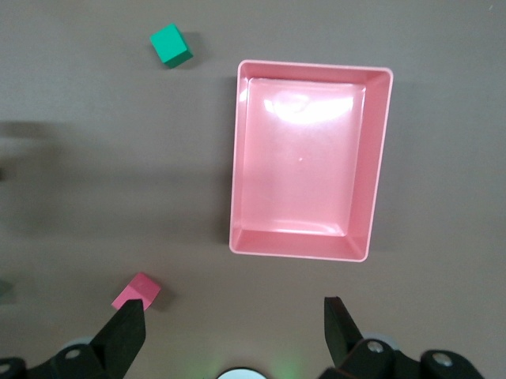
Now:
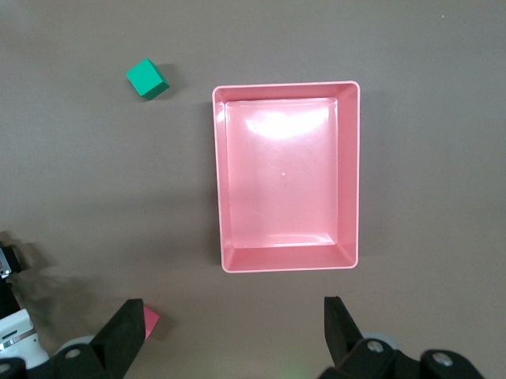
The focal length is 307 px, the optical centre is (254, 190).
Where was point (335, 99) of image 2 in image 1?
[364, 87]
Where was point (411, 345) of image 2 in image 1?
[410, 344]
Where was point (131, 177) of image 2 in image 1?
[145, 146]
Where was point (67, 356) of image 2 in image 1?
on the gripper
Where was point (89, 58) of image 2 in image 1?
[113, 18]
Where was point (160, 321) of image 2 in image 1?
[161, 293]
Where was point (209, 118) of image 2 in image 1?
[232, 93]
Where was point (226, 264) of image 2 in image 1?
[233, 244]
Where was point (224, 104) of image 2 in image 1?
[248, 80]
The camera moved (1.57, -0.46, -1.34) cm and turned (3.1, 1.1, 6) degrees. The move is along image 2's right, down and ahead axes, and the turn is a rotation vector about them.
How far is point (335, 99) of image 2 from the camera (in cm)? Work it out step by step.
Same point in image 1: (364, 87)
Lens distortion: small
Without the rotation = (364, 87) rotated by (-3.1, -1.1, -6) degrees = (345, 95)
Disparity in x = 345 - 335 = 10 px
Pixels from centre = 345 - 254 = 91 px
Depth = (focal length * move right - pixels from centre * move ahead) / disparity = (307 * 1.57 - 91 * (-1.34)) / 10 = (481.99 - (-121.94)) / 10 = 603.93 / 10 = 60.4 cm
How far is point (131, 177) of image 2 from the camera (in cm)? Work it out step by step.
Same point in image 1: (145, 146)
Lens distortion: small
Without the rotation = (145, 146) rotated by (-3.1, -1.1, -6) degrees = (136, 174)
Disparity in x = 136 - 131 = 5 px, too small to triangulate
Depth by eye ≈ 62.0 cm
